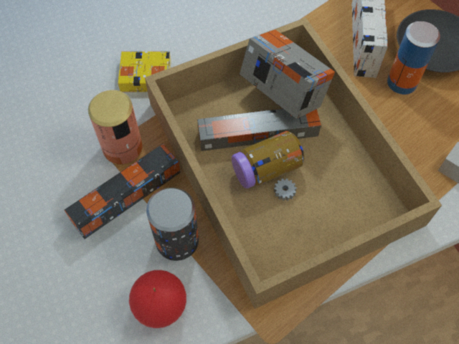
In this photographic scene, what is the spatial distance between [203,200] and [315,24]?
0.438 metres

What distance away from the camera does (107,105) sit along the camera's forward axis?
0.860 metres

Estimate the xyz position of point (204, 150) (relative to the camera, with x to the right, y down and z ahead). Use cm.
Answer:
(-4.2, -3.6, 95.9)

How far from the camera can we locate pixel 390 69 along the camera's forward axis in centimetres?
104.8

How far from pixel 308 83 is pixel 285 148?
105 millimetres

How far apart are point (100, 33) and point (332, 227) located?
56.4cm

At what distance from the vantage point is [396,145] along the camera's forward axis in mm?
883

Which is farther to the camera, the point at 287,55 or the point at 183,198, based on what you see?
the point at 287,55

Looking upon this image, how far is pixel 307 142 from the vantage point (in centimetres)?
97.0

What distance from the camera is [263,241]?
0.885m

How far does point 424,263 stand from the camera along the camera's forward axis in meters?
1.727

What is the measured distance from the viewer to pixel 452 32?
107.4 cm

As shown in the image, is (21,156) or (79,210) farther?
(21,156)

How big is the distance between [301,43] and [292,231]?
1.157 feet

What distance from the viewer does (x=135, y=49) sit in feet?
3.512

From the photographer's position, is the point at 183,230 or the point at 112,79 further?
the point at 112,79

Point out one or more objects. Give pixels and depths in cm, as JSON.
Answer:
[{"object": "gear", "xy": [282, 193], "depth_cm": 91.2}]

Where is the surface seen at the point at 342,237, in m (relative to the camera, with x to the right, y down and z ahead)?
(0.173, 0.101, 0.889)
